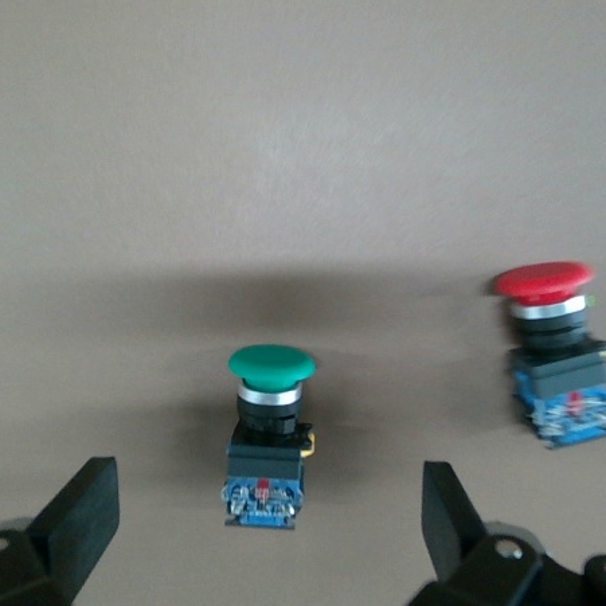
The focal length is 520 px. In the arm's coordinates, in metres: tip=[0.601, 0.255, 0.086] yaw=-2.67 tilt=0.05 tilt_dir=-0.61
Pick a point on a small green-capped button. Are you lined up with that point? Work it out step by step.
Small green-capped button: at (269, 367)
Where the gripper would land: (287, 408)
Error right in the picture ≈ -0.007 m
Error up in the picture ≈ 0.018 m
Picture right, in the arm's axes = (cos(yaw), sin(yaw)) = (cos(-2.67), sin(-2.67)) = (-0.891, -0.454)
Picture up, in the arm's axes = (-sin(yaw), cos(yaw)) = (0.454, -0.891)
Move = error right × picture right + error up × picture up = -0.007 × (-0.891, -0.454) + 0.018 × (0.454, -0.891) = (0.014, -0.013) m
Goal = tip + move = (0.601, 0.255) + (0.014, -0.013) = (0.615, 0.242) m
Distance to move = √(0.014² + (-0.013)²) = 0.019 m
Lined up (within 0.02 m)? 0.019 < 0.02, so yes
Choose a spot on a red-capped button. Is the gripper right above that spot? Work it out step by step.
Red-capped button: at (540, 284)
Where the gripper would land: (287, 408)
Error right in the picture ≈ 0.111 m
Error up in the picture ≈ 0.055 m
Picture right, in the arm's axes = (cos(yaw), sin(yaw)) = (cos(-2.67), sin(-2.67)) = (-0.891, -0.454)
Picture up, in the arm's axes = (-sin(yaw), cos(yaw)) = (0.454, -0.891)
Move = error right × picture right + error up × picture up = 0.111 × (-0.891, -0.454) + 0.055 × (0.454, -0.891) = (-0.074, -0.099) m
Goal = tip + move = (0.601, 0.255) + (-0.074, -0.099) = (0.527, 0.156) m
Distance to move = √((-0.074)² + (-0.099)²) = 0.124 m
Lined up (within 0.02 m)? 0.124 ≥ 0.02, so no
